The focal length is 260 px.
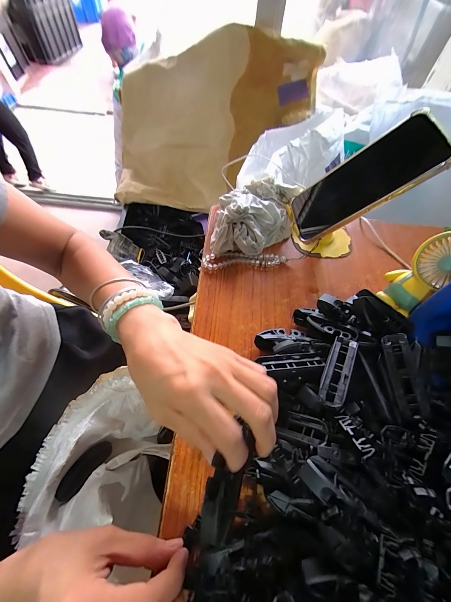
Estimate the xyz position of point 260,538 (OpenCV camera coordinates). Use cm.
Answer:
(2.6, 17.6, 19.0)

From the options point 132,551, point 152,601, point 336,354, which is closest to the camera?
point 152,601

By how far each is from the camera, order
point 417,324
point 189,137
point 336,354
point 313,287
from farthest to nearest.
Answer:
point 189,137
point 313,287
point 417,324
point 336,354

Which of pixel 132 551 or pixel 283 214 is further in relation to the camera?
pixel 283 214

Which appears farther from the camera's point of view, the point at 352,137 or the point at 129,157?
the point at 129,157

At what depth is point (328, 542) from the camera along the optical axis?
0.552 ft

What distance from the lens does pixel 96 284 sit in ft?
0.875

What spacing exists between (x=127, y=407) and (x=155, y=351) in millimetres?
204

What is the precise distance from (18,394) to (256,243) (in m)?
0.323

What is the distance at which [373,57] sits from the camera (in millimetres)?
1026

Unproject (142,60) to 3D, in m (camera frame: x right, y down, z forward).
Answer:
(-0.288, -0.829, 0.883)

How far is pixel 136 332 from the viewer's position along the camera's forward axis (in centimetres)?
21.0

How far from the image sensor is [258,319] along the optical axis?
30.9cm

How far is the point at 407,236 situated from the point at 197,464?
0.454 meters

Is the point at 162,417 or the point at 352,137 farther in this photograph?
the point at 352,137

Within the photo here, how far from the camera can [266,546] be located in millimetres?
186

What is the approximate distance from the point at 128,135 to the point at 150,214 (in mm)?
302

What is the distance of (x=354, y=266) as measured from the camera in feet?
1.194

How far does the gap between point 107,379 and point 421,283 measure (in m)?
0.393

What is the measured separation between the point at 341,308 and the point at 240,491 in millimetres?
199

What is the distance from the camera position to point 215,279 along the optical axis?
0.336 m

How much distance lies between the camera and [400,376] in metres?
0.228

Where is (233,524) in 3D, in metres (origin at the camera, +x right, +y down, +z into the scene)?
(0.006, 0.180, 0.206)
